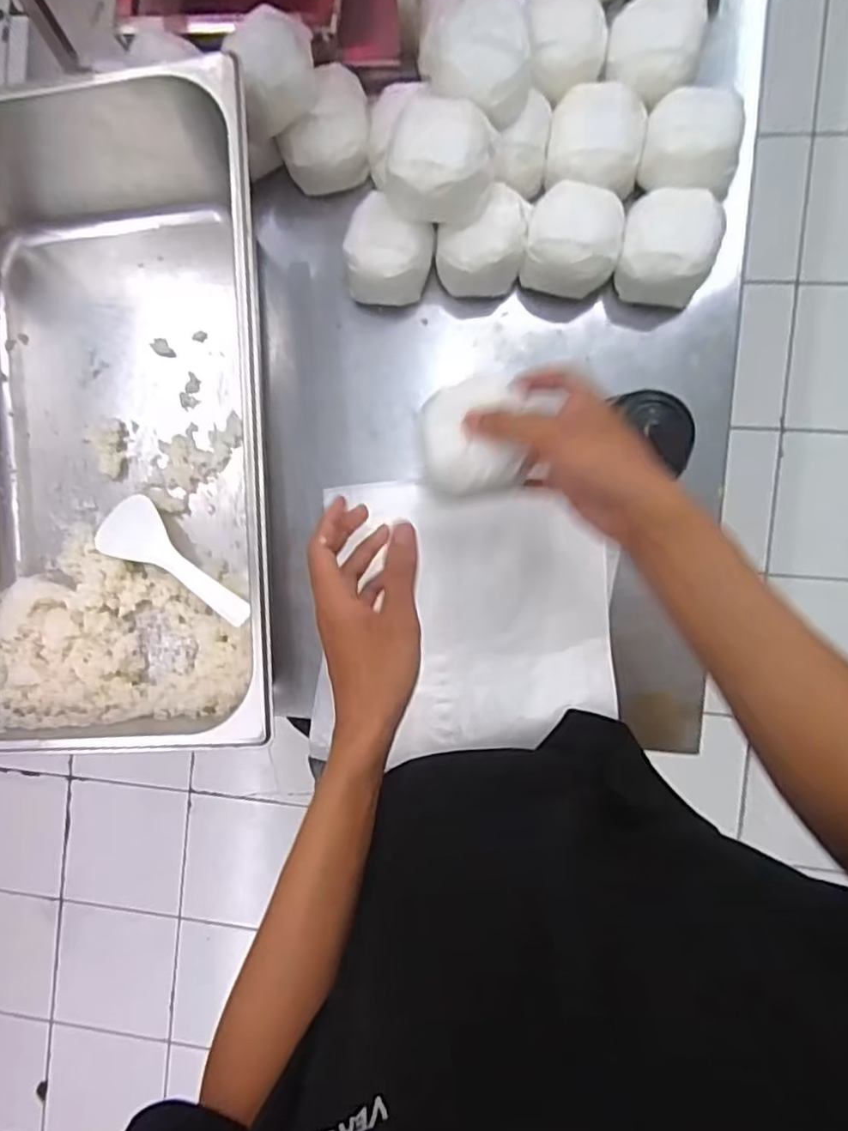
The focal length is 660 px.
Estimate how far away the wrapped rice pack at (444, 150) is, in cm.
54.2
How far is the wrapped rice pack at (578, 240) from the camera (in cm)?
57.0
